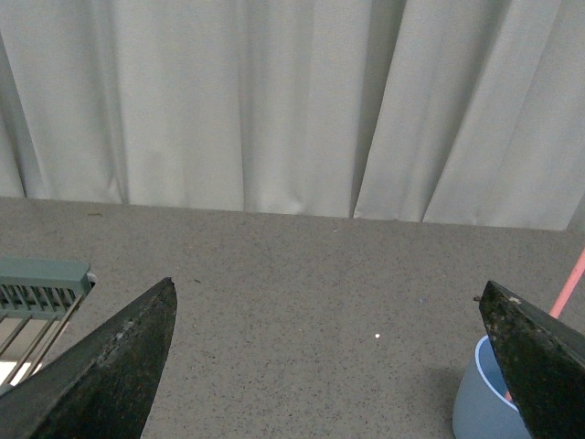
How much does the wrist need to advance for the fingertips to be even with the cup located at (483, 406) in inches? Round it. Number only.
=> 4
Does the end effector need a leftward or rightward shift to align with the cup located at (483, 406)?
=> right
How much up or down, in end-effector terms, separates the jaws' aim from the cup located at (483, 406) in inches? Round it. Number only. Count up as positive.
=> -8
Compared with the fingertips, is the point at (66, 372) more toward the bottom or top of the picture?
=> bottom
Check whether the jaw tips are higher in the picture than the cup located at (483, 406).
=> yes
